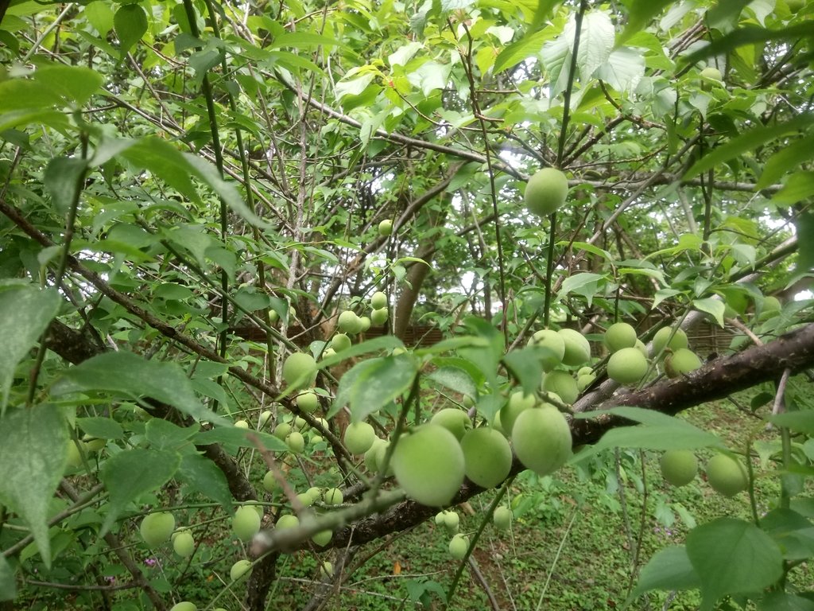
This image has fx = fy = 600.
Width of the unripe green fruit at pixel x=429, y=465 greater than 6 cm? Answer yes or no.
=> No
what is distance of the green leaf at pixel x=136, y=381 to the camera
Answer in a sentence.
=> The green leaf at pixel x=136, y=381 sits 23.3 cm from the camera.
How far does the camera sit from the unripe green fruit at pixel x=429, y=465? Answer in a sentence.
=> In camera coordinates, the unripe green fruit at pixel x=429, y=465 has a depth of 24.0 cm.
